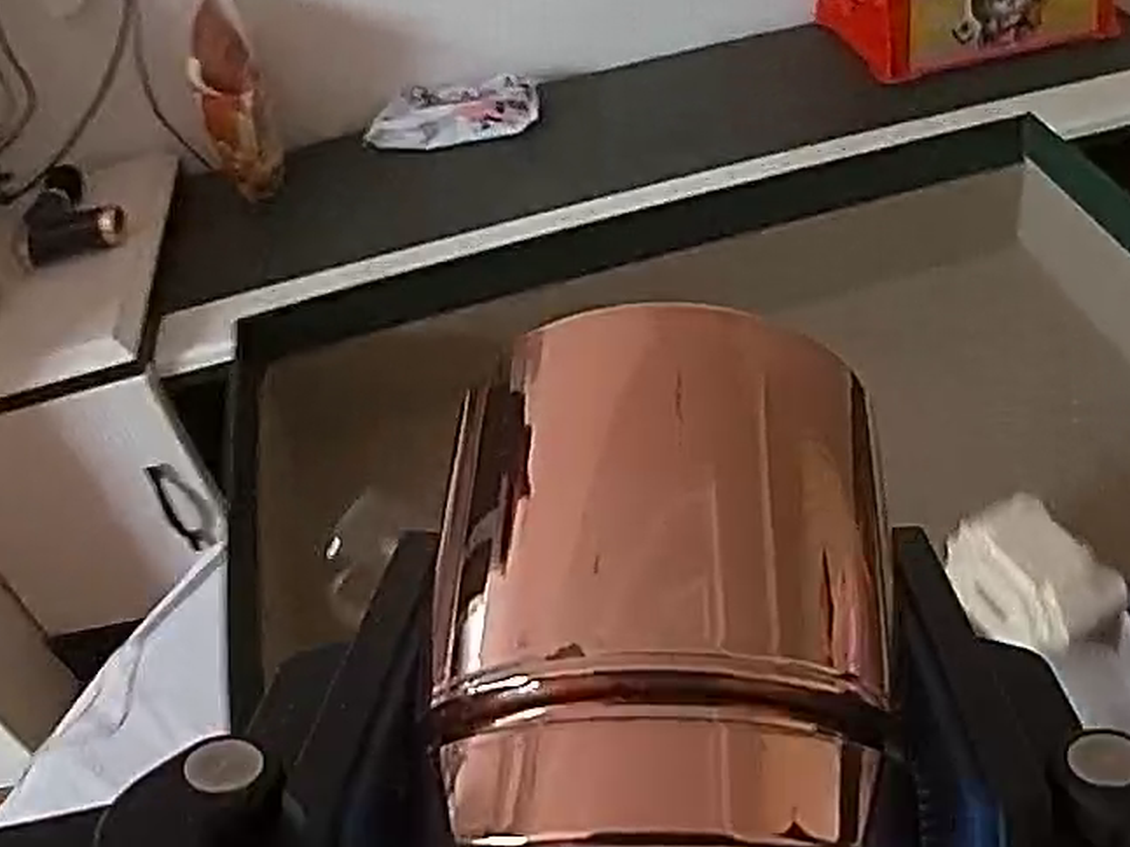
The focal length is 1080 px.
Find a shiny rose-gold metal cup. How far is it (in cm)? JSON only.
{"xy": [662, 568], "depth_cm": 8.3}
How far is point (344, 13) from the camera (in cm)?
116.6
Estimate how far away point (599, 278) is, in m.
0.347
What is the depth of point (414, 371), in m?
0.344
